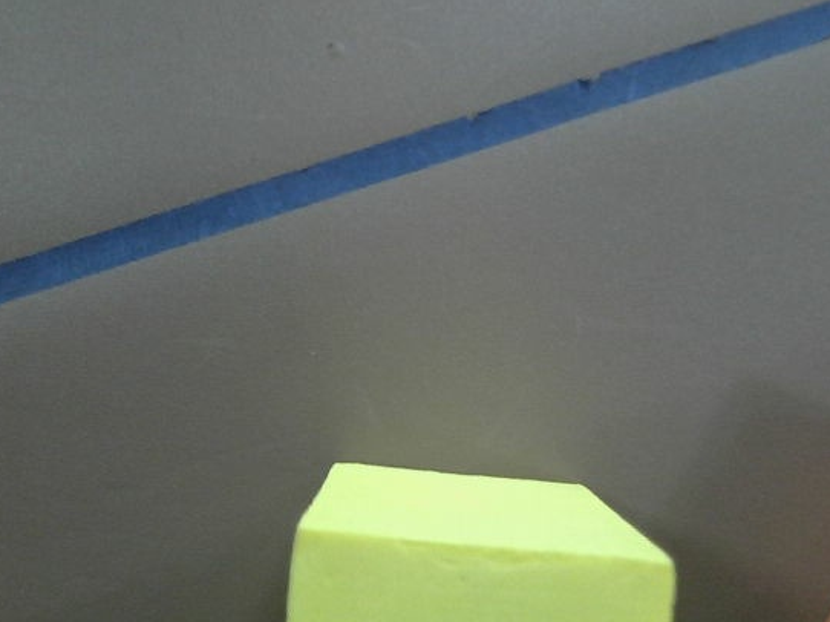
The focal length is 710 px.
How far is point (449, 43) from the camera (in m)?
0.186
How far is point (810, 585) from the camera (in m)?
0.171
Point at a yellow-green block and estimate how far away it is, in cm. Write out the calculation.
Location: (403, 550)
Opposite edges: (294, 548), (657, 548)
Apparent span = 657 − 294 = 363 px
Actual span ≈ 6.4 cm
Distance from the camera = focal length × actual span / apparent span = 710 × 6.4 / 363 = 12.5 cm
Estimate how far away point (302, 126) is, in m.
0.184
